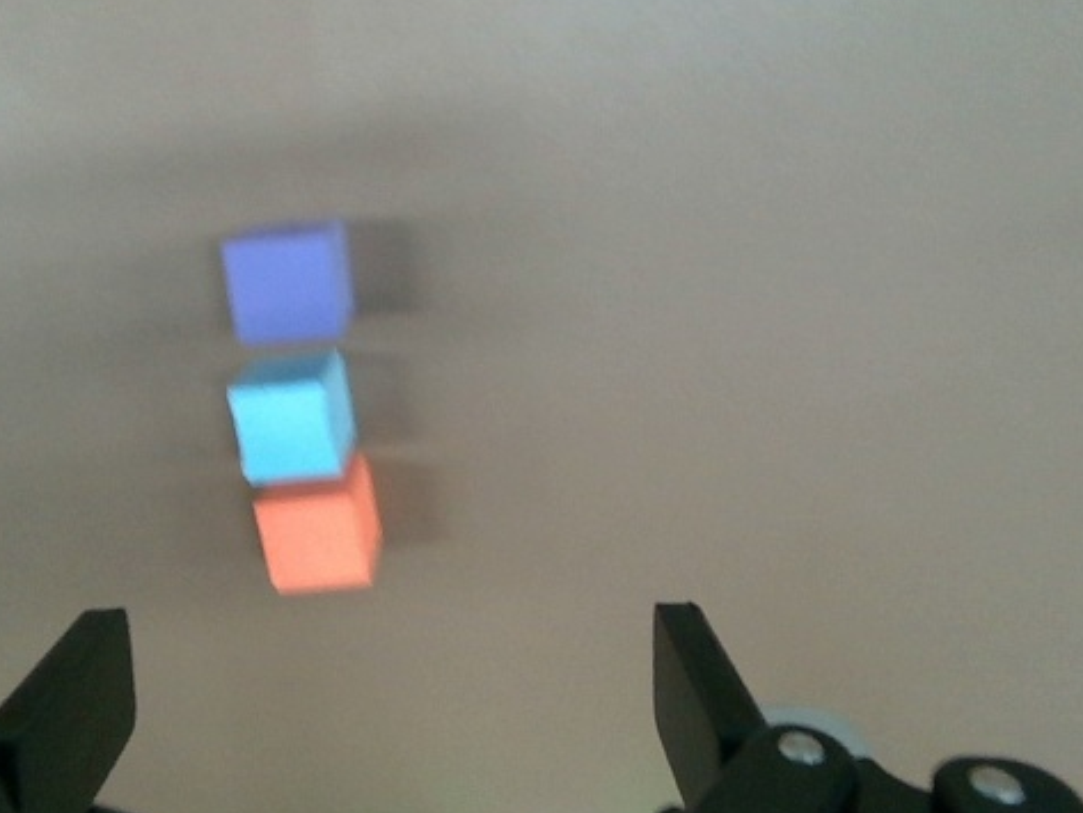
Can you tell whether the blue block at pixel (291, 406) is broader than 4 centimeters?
yes
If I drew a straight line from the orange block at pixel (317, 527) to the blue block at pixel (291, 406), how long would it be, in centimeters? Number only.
8.6
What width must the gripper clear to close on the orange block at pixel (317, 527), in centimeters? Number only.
7.5
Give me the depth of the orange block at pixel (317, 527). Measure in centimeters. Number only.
56.2
